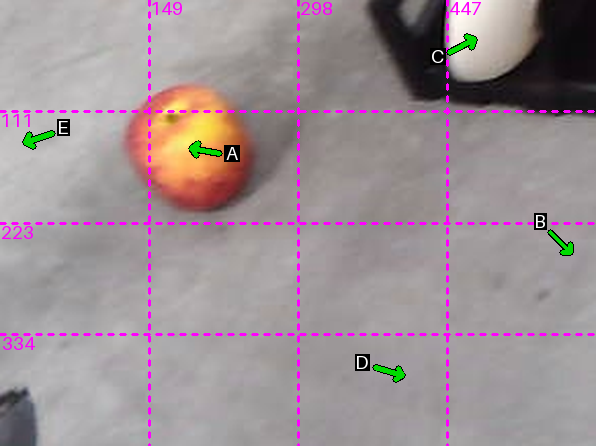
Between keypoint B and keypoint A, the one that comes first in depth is keypoint B.
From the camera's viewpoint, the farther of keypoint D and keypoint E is keypoint E.
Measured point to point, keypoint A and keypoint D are 7.4 inches apart.
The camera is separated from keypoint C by 17.9 inches.
